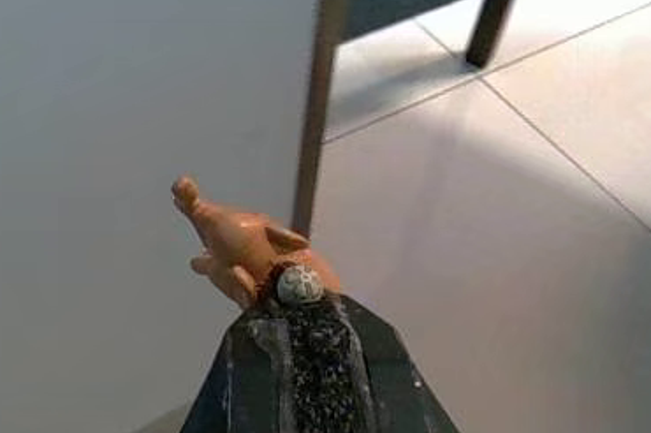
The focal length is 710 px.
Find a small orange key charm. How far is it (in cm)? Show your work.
Location: (238, 243)
Endpoints: (225, 293), (267, 217)
Apparent span = sqrt((267 - 225)^2 + (293 - 217)^2) = 87 px
Physical span: about 1.4 cm
Distance = focal length * physical span / apparent span = 710 * 1.4 / 87 = 11.4 cm
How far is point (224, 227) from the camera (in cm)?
11.6
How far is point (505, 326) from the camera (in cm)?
84.7
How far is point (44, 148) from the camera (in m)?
0.395
